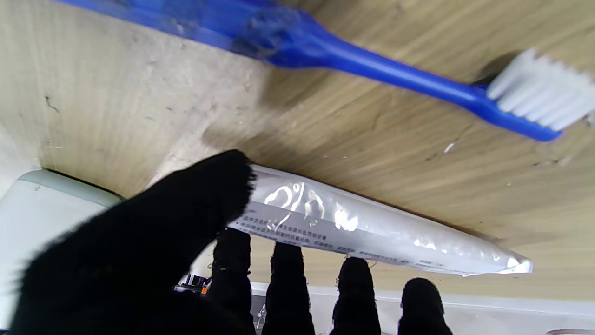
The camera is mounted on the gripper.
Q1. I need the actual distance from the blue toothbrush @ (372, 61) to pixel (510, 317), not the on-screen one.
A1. Looks like 451 mm.

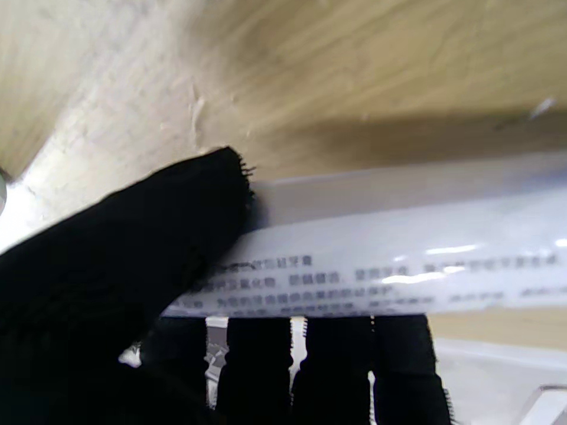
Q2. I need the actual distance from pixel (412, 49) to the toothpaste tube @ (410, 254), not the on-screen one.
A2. Looks like 48 mm.

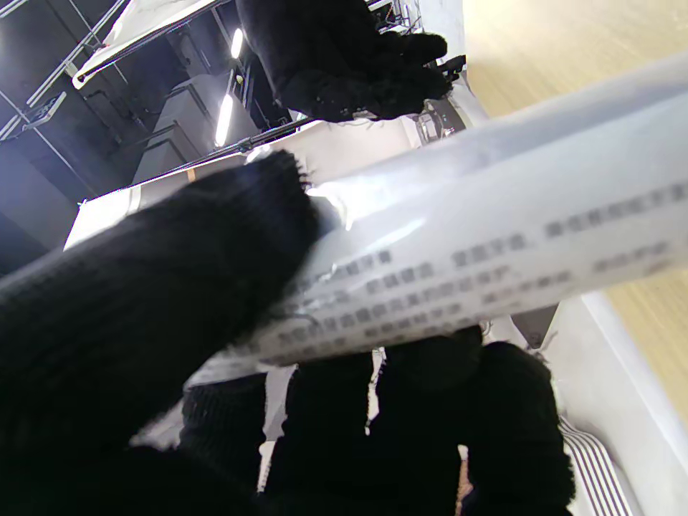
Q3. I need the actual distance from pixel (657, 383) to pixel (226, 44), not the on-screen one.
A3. Looks like 5378 mm.

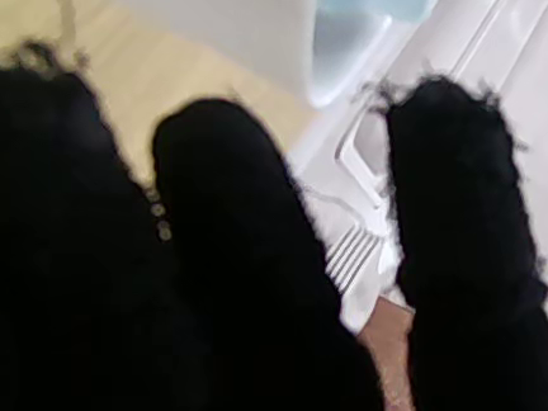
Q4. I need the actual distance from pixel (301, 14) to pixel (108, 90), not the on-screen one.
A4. Looks like 211 mm.

